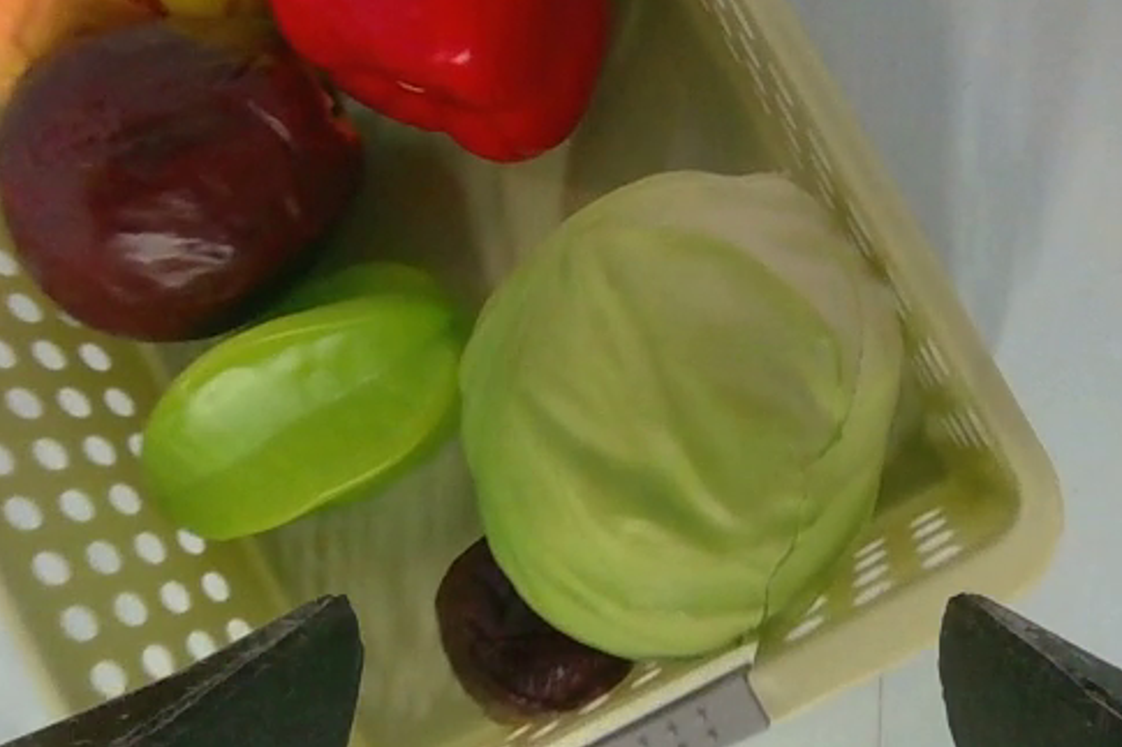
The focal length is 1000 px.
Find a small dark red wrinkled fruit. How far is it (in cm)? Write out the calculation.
Position in the image: (176, 137)
Endpoints: (12, 232), (348, 120)
Size in pixels = sqrt((348 - 12)^2 + (232 - 120)^2) = 354 px
True size ≈ 8.2 cm
Depth = focal length * true size / size in pixels = 1000 * 8.2 / 354 = 23.2 cm
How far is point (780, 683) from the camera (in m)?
0.182
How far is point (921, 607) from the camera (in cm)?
17.5
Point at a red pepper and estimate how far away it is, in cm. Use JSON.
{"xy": [456, 33], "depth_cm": 20.7}
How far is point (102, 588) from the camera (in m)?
0.244
